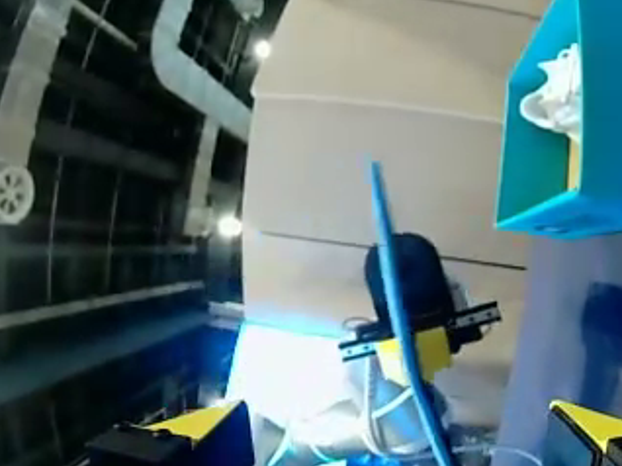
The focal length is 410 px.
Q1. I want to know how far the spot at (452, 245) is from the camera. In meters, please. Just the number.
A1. 1.874

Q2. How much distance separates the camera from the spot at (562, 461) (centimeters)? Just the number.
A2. 8.3

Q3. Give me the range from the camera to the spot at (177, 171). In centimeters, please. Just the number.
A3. 531.9

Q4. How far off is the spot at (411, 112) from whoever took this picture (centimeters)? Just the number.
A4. 178.6

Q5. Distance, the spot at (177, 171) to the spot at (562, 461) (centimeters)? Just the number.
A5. 563.7

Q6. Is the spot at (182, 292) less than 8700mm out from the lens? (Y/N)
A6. Y.

